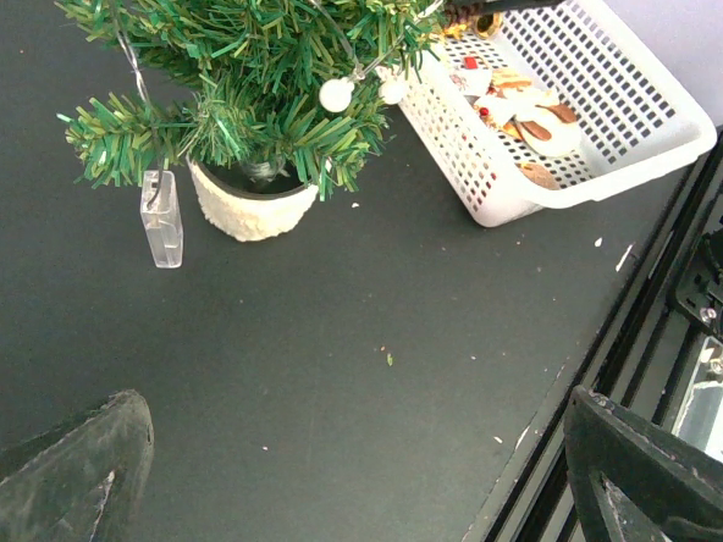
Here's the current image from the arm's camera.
Q1. Which way, left or right, should the white ball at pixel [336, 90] be dragged across the image to reach the tree?
A1. left

Q2. Is the pot at pixel [247, 215] within 14 centimeters of the gripper's fingertips by straight-line distance?
A2. nope

Q3. To reach where the tree sits, must the pot at pixel [247, 215] move closer to the camera or farther from the camera?
A3. closer

Q4. Can you tell me whether the gripper should move up or down in the image to get closer to the tree?
A4. up

Q5. Up or down in the image: which way must the white ball move to reach the pot at pixel [247, 215]?
A5. down

Q6. The pot at pixel [247, 215] is the target. Does the white ball need to go farther from the camera or closer to it to reach it? Answer with one word.
A6. farther

